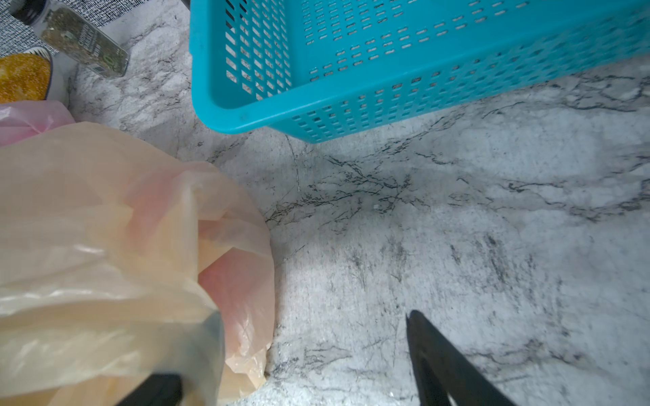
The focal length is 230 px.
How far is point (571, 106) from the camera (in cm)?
16.5
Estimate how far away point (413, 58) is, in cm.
10.1
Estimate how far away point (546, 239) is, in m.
0.15
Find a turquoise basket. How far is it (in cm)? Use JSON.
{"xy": [470, 58], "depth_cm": 9.6}
